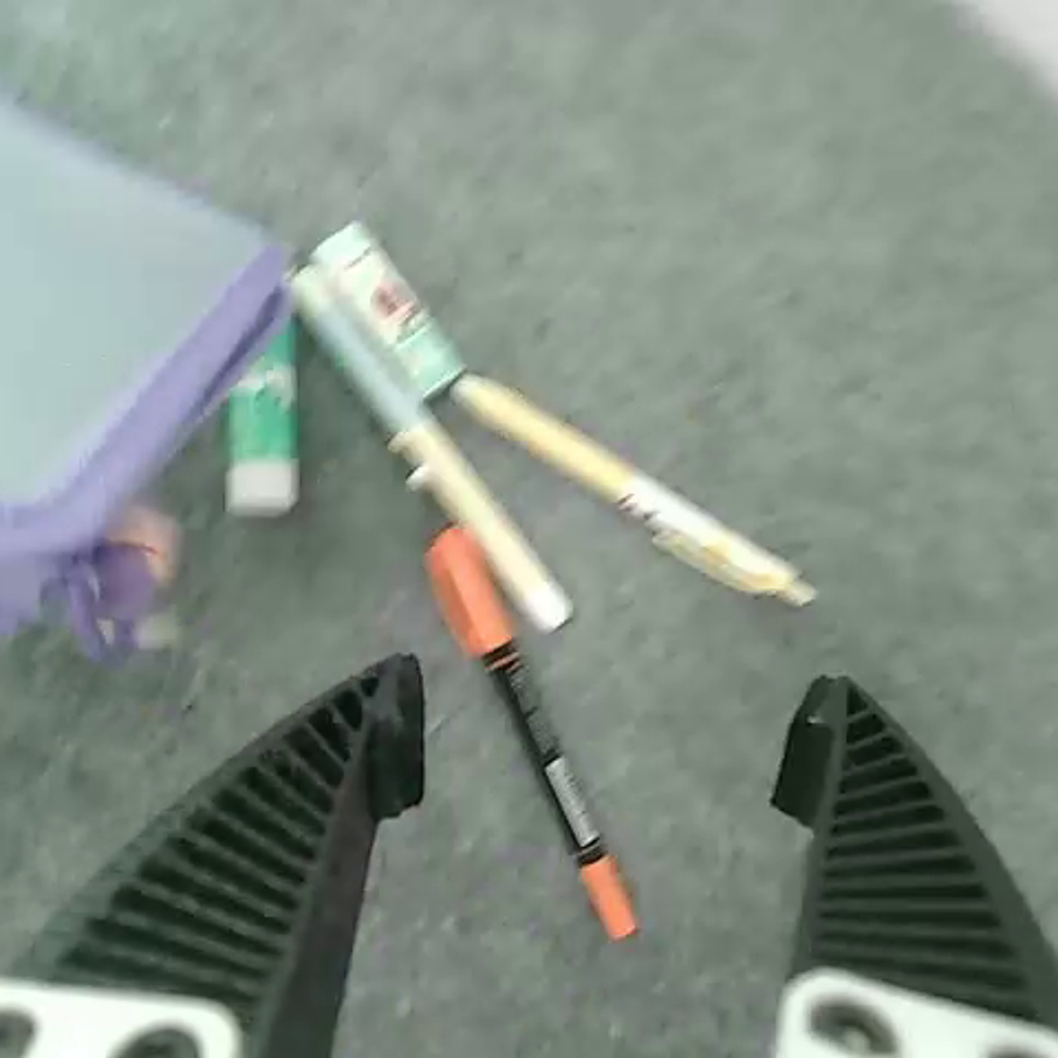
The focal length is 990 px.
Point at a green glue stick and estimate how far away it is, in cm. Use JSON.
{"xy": [263, 430], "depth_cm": 30.4}
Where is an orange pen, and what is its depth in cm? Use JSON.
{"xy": [534, 730], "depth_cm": 32.2}
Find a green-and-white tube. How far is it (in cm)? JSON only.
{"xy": [380, 309], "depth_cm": 33.1}
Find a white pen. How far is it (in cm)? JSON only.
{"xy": [452, 497], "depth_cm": 32.2}
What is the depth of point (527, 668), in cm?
32.7
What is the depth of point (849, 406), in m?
0.364
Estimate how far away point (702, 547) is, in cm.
34.0
